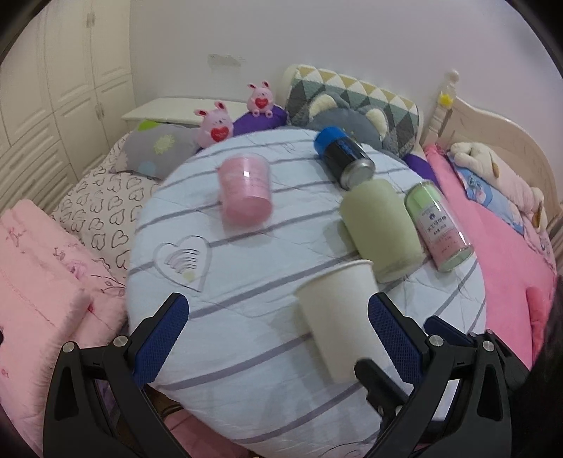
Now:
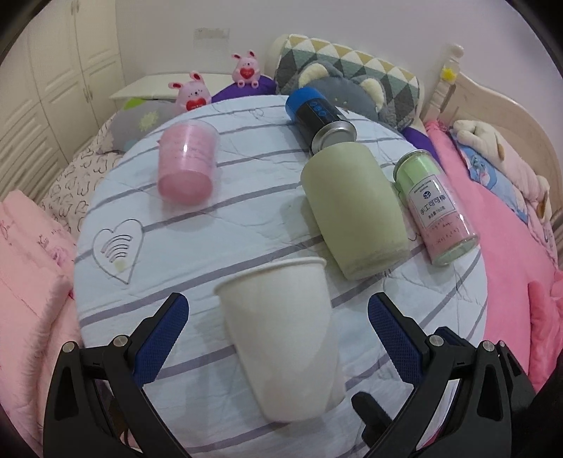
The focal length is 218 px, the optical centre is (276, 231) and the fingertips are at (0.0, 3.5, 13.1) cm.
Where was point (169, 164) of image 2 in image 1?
[238, 190]
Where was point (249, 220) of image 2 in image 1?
[300, 239]
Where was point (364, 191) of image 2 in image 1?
[391, 216]
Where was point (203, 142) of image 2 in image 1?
[262, 172]
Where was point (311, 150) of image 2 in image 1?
[340, 183]
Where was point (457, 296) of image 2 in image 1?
[460, 295]
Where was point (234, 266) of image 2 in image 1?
[295, 275]
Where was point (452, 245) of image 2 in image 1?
[452, 254]
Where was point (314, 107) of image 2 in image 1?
[342, 146]
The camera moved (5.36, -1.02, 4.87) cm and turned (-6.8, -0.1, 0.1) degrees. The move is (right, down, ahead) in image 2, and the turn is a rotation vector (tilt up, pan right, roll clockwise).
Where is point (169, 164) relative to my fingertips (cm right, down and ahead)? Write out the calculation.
Match in image 1: (238, 190)
Lens distortion: too large to triangulate
Estimated depth ≈ 16.6 cm
Right of the camera ≈ -9.4 cm
Down from the camera ≈ -5.8 cm
Offset = (right, down, depth) - fingertips = (-9.4, -5.8, 16.6) - (0.0, 3.5, 13.1) = (-9.4, -9.3, 3.5) cm
Between the fingers? no
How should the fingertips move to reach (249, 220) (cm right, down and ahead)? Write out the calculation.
Match in image 1: (300, 239)
Lens distortion: small
Without the rotation = (300, 239) rotated by (6.8, 0.1, -0.1) degrees = (300, 213)
Parallax in x = 300 - 249 = 51 px
Pixels from centre = 300 - 276 = 24 px
Depth = (focal length · move right - pixels from centre · move ahead) / parallax = (218 · 5.36 - 24 · 4.87) / 51 = (1168.48 - 116.88) / 51 = 1051.6 / 51 = 20.6 cm
Right of the camera = (x - centre x) · depth / focal length = (249 - 276) · 20.6 / 218 = -2.6 cm
Down from the camera = (y - centre y) · depth / focal length = (220 - 231) · 20.6 / 218 = -1.0 cm
Offset = (right, down, depth) - fingertips = (-2.6, -1.0, 20.6) - (0.0, 3.5, 13.1) = (-2.6, -4.5, 7.5) cm
Between the fingers? no
